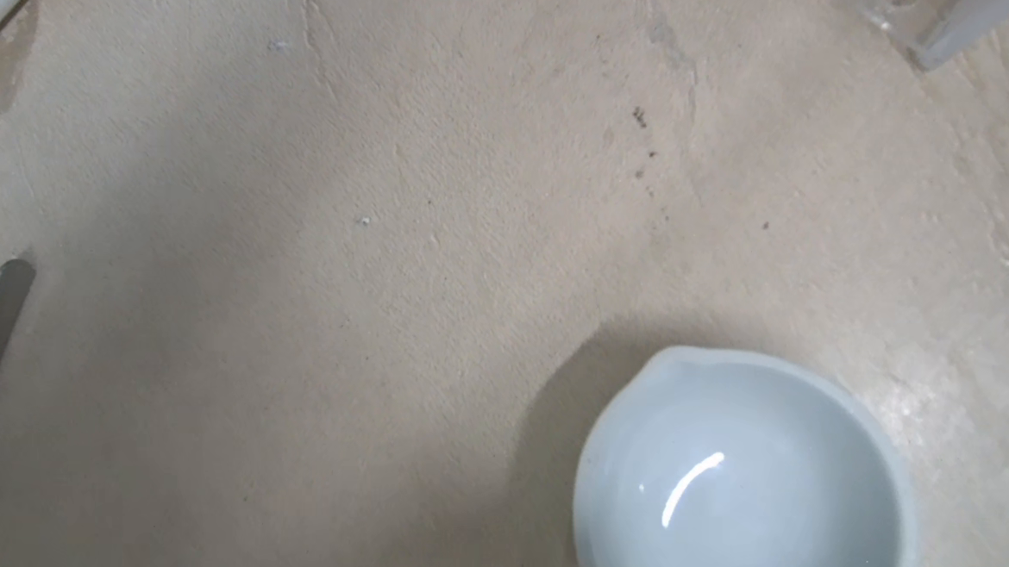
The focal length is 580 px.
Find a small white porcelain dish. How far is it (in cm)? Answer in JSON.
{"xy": [742, 472], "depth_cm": 12.8}
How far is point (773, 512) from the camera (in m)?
0.127
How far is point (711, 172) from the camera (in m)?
0.146
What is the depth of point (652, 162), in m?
0.148
